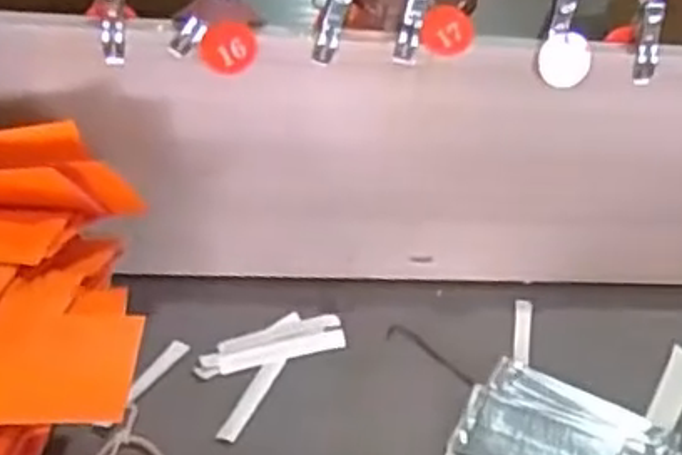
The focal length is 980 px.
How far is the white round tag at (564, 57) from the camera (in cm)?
65.1
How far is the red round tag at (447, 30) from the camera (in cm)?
64.4
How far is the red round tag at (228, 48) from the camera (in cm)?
62.4
